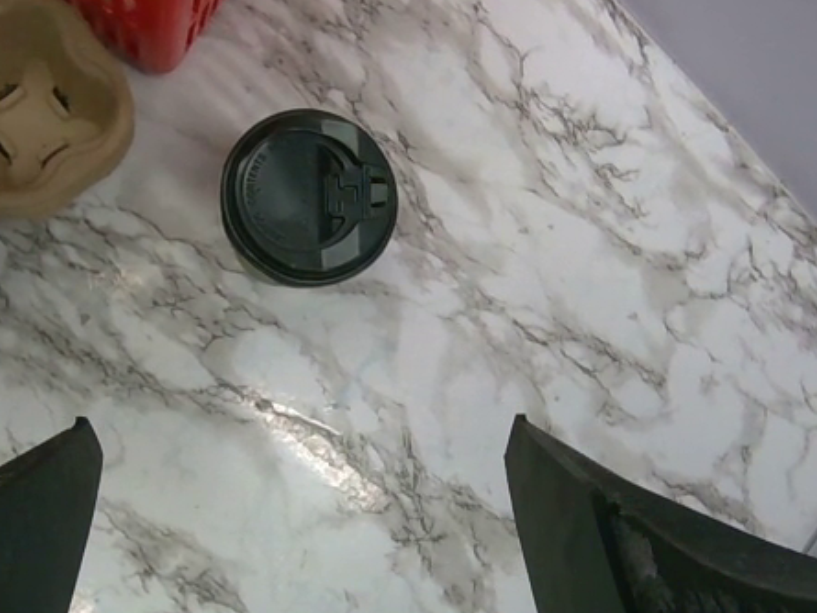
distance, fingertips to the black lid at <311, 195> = 0.225 meters
